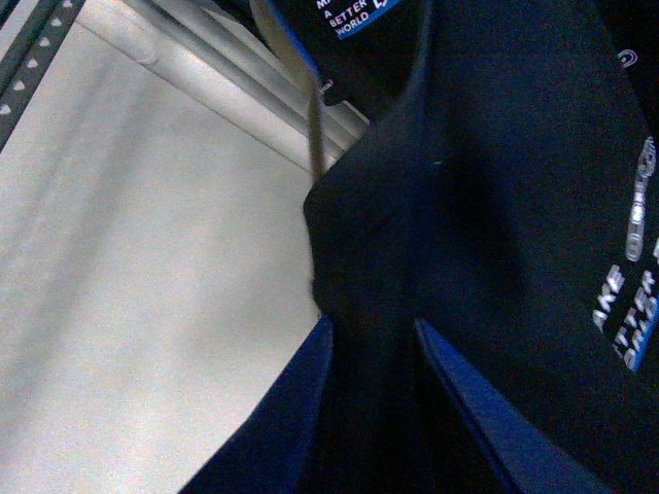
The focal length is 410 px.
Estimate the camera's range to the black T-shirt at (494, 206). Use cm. The camera is 13.2 centimetres from the black T-shirt at (494, 206).
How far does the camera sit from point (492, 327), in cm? Point (492, 327) sits about 11.2 centimetres away.
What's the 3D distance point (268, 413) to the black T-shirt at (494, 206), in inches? The distance is about 3.9 inches.
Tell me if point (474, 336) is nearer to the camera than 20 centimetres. Yes
